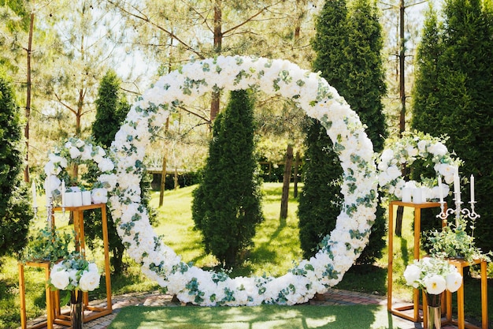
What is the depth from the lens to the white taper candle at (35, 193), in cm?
466.8
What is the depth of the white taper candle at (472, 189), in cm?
442.6
